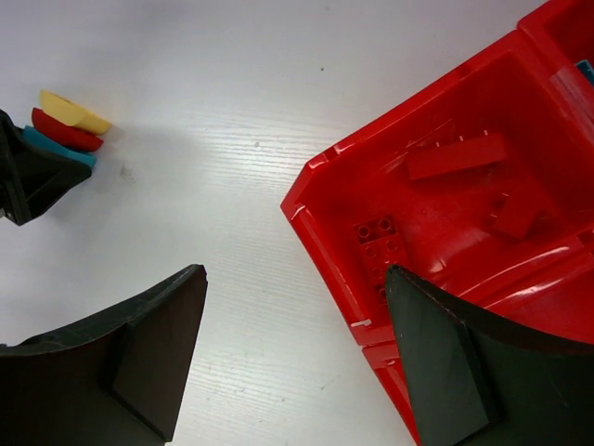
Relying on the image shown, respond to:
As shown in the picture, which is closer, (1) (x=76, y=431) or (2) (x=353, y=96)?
(1) (x=76, y=431)

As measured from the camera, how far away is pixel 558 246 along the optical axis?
0.189 metres

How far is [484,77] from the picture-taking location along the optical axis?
0.212 meters

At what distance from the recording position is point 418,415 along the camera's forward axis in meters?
0.109

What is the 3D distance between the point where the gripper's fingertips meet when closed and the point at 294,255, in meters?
0.159

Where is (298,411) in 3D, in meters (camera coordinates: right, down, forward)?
(0.004, 0.155, 0.298)

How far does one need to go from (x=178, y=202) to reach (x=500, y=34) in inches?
11.85

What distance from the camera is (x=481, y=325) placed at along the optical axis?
82 mm

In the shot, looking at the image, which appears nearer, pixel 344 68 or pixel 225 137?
pixel 344 68

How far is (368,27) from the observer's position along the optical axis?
30.5cm

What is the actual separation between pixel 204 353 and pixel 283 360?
0.073m

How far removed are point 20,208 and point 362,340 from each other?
0.290 m

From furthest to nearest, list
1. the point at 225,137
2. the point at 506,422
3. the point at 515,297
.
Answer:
the point at 225,137
the point at 515,297
the point at 506,422

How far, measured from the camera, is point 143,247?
13.74 inches

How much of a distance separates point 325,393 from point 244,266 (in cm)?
12.4

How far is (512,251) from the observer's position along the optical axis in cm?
24.3

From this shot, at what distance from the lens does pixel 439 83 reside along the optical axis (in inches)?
8.28

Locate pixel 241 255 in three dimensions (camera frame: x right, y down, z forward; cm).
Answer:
(-4.6, 2.9, 32.1)

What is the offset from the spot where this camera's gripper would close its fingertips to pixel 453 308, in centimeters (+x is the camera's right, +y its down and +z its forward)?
(4.1, 0.2, -5.5)

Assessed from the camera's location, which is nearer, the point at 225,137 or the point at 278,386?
the point at 278,386

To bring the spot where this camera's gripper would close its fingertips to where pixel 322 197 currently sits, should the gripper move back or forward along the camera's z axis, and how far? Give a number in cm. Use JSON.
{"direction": "forward", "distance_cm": 12.5}

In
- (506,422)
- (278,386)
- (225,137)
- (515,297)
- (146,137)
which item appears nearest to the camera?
(506,422)

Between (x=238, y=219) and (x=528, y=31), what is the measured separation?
0.240 metres

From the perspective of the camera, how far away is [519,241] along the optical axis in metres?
0.247

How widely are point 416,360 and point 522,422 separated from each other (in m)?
0.050

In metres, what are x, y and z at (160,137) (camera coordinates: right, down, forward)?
(-0.129, -0.081, 0.353)

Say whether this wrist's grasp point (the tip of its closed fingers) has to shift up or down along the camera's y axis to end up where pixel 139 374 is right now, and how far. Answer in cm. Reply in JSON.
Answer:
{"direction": "down", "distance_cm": 1.7}
